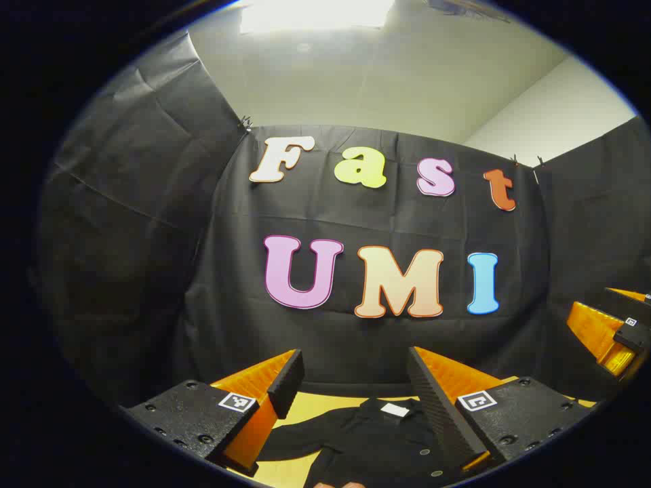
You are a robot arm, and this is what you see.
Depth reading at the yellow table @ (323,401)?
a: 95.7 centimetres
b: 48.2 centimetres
b
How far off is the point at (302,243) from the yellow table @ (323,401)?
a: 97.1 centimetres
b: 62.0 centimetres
b
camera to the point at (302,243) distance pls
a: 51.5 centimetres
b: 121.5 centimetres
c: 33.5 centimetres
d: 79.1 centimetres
d
